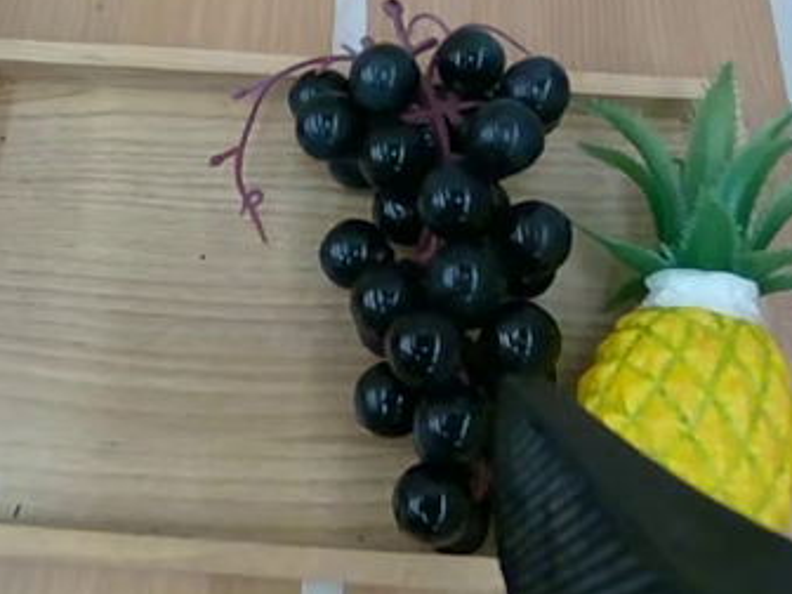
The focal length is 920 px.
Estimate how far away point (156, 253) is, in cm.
29.5
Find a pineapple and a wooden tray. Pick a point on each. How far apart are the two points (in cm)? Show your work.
Pineapple: at (691, 378), depth ~ 22.2 cm
Wooden tray: at (166, 361), depth ~ 28.0 cm
Offset across the image ~ 14.0 cm
Depth offset = 28.0 - 22.2 = 5.8 cm
Distance = sqrt(offset across the image**2 + depth offset**2) = sqrt(14.0**2 + 5.8**2) = 15.2 cm
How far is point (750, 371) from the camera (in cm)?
22.3
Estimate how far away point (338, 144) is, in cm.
26.7
